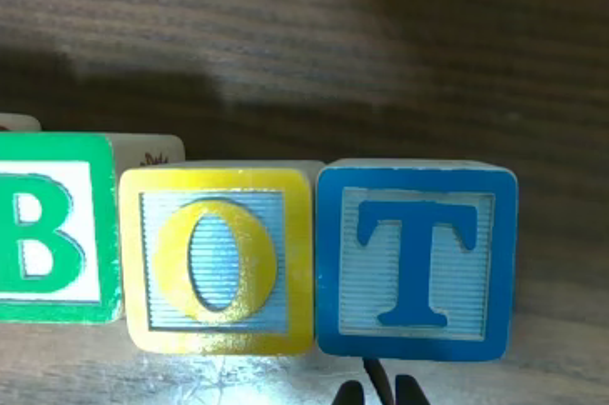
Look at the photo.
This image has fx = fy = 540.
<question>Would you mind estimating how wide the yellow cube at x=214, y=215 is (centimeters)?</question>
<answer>approx. 3.0 cm</answer>
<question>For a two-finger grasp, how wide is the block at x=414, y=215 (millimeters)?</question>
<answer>approx. 30 mm</answer>
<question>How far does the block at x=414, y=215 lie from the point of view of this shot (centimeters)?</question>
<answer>approx. 8.1 cm</answer>
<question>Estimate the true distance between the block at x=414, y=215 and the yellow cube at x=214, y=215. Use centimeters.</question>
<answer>approx. 3.0 cm</answer>
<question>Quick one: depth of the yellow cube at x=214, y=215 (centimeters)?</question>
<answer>approx. 8.2 cm</answer>
